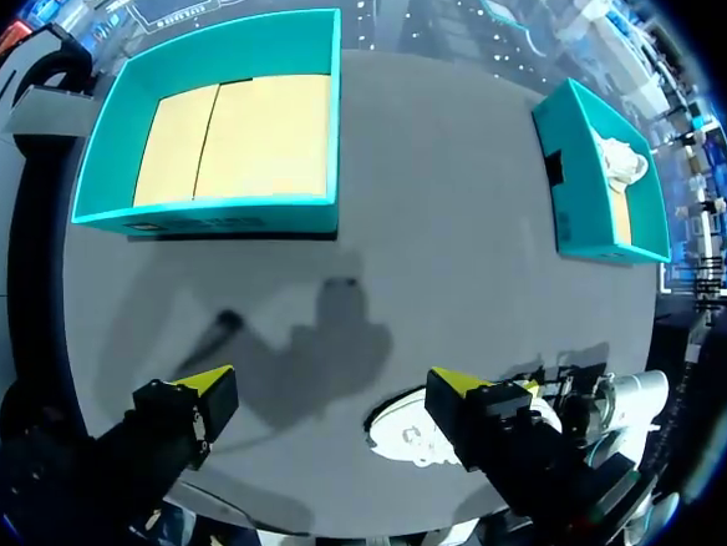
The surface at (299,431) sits 34.4 cm from the camera.
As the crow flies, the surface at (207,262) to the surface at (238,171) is 14.2 cm.
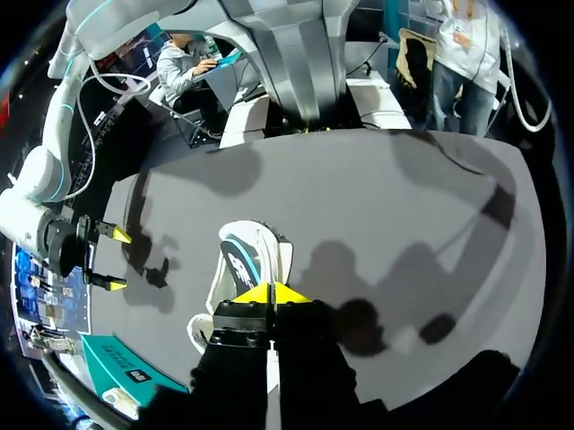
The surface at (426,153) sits 30.1 cm from the camera.
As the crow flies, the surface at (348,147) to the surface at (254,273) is 30.5 cm.
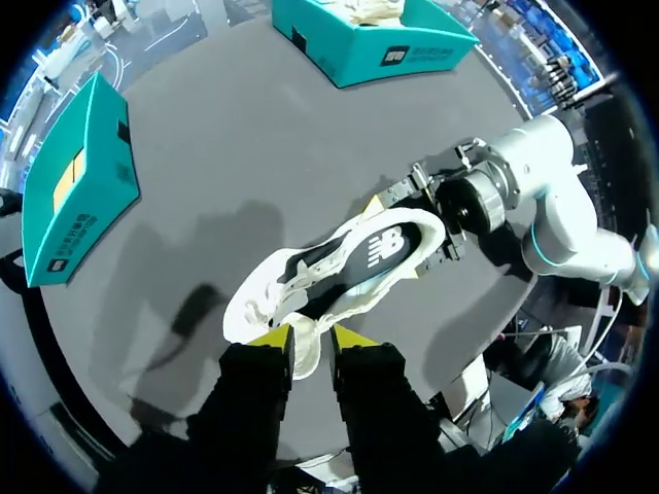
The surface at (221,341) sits 28.9 cm from the camera.
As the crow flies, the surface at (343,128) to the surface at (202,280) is 32.4 cm.
